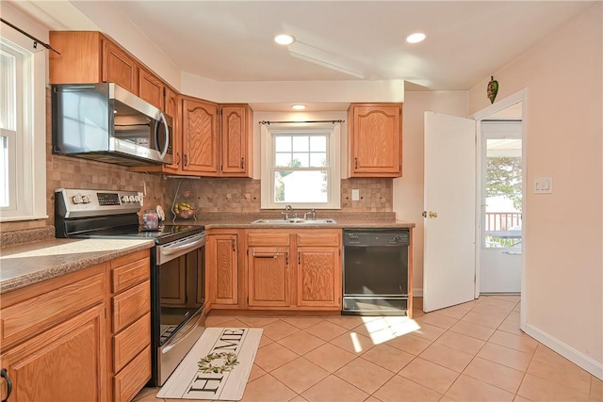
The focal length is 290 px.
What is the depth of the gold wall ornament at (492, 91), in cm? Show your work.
Edges: (493, 76), (490, 102)
Actual size ≈ 26.3 cm
Size in pixels = √((493 - 490)² + (102 - 76)²) = 26 px
Distance from the camera = focal length · actual size / size in pixels = 290 · 26.3 / 26 = 293.3 cm
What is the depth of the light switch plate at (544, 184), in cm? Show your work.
Edges: (534, 185), (552, 185)
Actual size ≈ 14.5 cm
Size in pixels = 552 - 534 = 18 px
Distance from the camera = focal length · actual size / size in pixels = 290 · 14.5 / 18 = 233.6 cm
